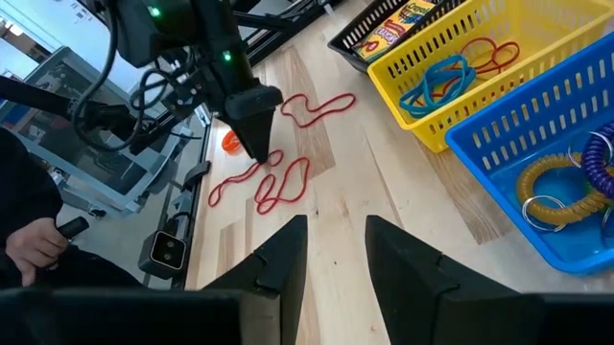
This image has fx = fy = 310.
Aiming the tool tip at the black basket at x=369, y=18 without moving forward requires 69 millimetres right and 104 millimetres up.
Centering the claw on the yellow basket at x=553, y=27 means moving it 191 millimetres right and 80 millimetres up.
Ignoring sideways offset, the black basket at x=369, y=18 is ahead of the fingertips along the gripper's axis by 358 millimetres.
